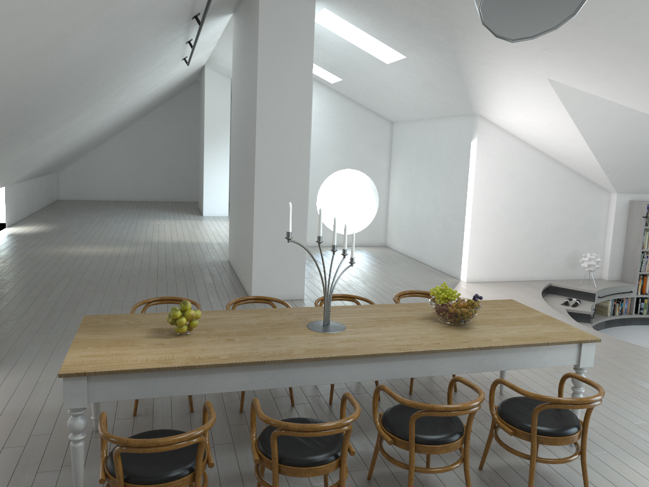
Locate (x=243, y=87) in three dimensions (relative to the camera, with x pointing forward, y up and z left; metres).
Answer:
(8.13, 2.01, 1.18)

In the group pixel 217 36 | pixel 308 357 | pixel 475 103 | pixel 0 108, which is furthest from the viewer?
pixel 217 36

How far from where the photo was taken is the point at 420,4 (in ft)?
19.1

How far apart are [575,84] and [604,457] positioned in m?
3.87

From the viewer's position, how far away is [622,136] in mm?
7560

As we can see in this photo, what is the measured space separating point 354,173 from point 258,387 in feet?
52.6

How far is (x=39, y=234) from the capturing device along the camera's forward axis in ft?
38.3

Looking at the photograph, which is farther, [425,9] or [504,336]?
[425,9]

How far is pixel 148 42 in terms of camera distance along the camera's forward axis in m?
6.90

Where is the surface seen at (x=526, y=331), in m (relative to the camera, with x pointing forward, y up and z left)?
(3.86, -0.72, -1.39)

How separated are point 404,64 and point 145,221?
346 inches

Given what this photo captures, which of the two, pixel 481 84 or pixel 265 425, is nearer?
pixel 265 425

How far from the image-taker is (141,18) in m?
5.50

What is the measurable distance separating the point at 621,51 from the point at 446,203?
4.75 meters

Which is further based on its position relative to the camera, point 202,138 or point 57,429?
point 202,138

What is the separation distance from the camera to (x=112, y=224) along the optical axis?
44.1 feet

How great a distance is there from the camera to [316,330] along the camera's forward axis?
3.69m

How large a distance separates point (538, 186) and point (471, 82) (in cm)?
258

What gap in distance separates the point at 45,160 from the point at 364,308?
10.6 meters

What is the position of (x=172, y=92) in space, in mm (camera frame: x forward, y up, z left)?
(17446, 4151, 4733)

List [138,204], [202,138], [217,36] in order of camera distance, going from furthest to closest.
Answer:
[138,204]
[202,138]
[217,36]

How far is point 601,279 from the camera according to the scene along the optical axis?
952 cm

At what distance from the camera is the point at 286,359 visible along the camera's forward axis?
317 centimetres
